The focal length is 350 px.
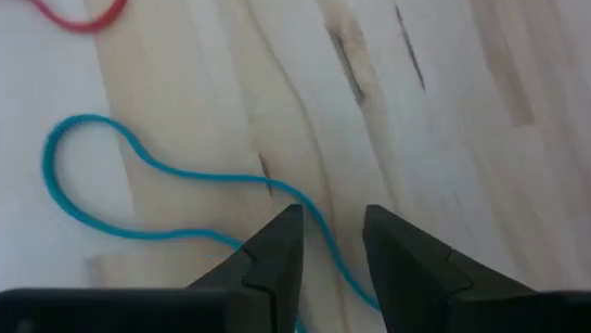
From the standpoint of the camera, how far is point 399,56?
106 mm

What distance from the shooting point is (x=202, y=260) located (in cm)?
10.7

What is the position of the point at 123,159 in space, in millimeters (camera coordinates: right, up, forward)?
(-53, 2, 109)

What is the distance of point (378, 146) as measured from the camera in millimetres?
106

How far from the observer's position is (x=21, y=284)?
0.359 feet

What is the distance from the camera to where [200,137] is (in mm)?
108

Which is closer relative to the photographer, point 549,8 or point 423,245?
point 423,245

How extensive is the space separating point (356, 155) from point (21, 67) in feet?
0.36

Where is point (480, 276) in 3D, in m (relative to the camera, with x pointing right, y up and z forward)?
(0.034, -0.020, 0.063)

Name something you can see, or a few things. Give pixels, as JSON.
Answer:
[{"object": "blue band", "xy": [157, 165]}]

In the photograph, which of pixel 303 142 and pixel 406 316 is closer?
pixel 406 316

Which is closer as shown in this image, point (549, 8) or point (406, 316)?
point (406, 316)

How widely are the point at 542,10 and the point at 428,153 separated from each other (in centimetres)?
5.7

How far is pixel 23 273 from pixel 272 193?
81mm

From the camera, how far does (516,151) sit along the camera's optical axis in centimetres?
10.3

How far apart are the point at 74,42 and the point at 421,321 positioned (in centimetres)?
12.5

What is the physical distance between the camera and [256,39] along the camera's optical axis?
10.8 cm

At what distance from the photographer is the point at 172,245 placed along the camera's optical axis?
108 mm
